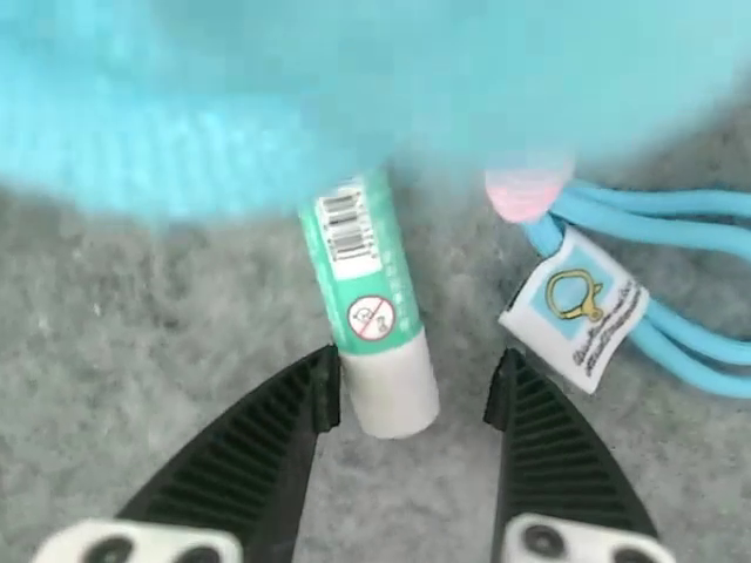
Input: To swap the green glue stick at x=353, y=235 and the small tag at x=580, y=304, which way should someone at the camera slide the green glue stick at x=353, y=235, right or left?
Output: right
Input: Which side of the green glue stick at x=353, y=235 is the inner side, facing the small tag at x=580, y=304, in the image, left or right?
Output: right
